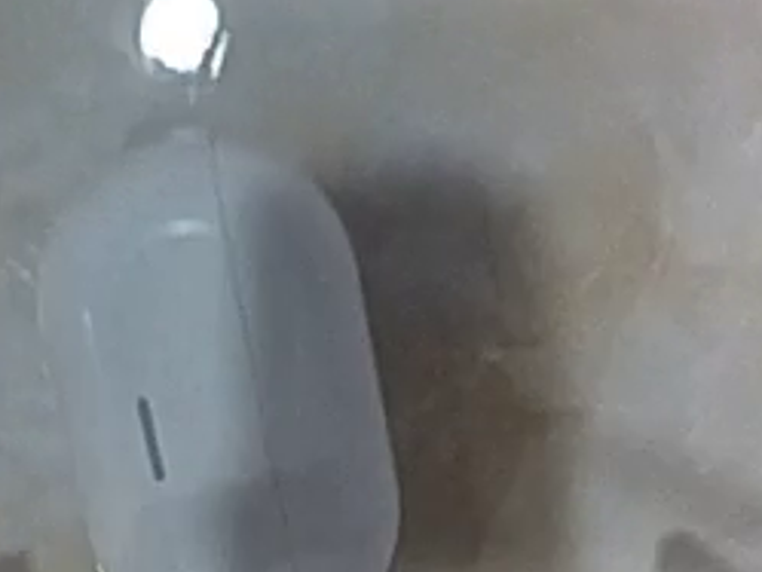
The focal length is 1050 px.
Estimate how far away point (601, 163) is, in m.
0.142
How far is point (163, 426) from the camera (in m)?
0.141
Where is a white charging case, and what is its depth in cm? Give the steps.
Pixel: (200, 289)
Endpoints: (71, 428), (373, 359)
Size in the image = sqrt((373 - 71)^2 + (428 - 359)^2) = 310 px
Physical size: about 4.3 cm
Distance = focal length * physical size / size in the image = 1050 * 4.3 / 310 = 14.6 cm
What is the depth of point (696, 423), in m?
0.143
